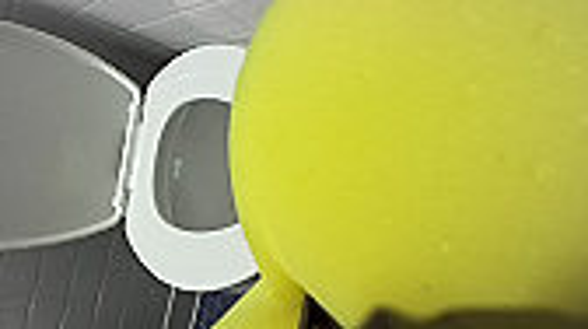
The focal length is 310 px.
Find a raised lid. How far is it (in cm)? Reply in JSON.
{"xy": [61, 145], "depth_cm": 54.8}
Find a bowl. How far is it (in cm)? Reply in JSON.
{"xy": [197, 166], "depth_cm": 57.9}
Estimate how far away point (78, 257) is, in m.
0.81
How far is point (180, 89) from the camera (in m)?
0.54
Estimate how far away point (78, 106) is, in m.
0.56
